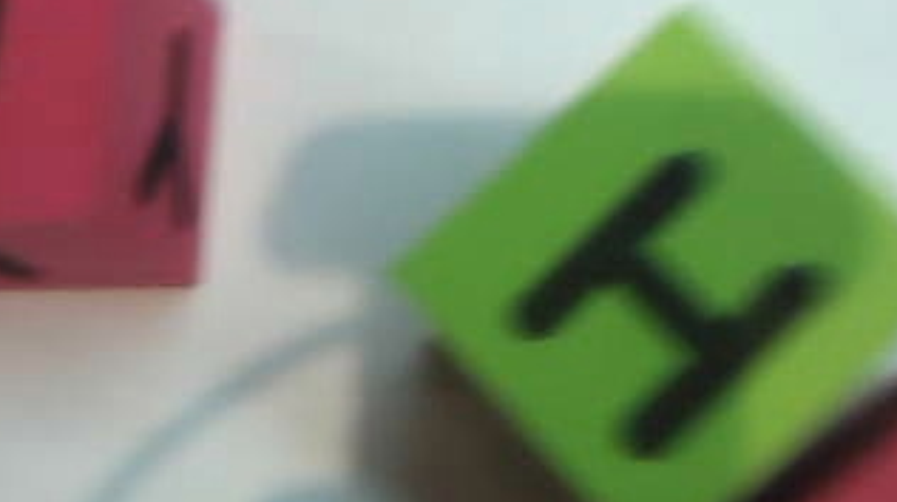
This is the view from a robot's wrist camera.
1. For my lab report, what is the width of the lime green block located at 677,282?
5.2 cm
